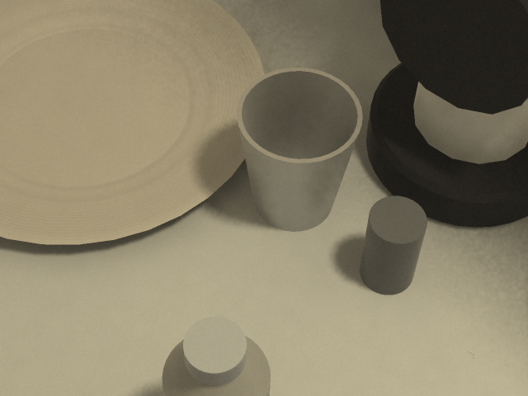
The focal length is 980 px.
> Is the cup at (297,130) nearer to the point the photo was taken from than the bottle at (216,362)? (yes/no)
No.
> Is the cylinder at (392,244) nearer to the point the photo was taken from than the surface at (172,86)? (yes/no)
Yes.
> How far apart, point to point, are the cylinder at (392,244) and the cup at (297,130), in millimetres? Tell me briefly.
115 mm or so.
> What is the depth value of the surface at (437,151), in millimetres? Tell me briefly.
I'd estimate 634 mm.
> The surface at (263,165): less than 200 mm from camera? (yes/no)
No.
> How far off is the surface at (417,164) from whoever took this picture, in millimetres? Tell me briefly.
Roughly 628 mm.
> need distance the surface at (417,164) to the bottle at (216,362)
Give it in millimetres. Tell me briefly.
approx 230 mm
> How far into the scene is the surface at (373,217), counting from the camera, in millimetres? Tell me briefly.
Depth: 574 mm.
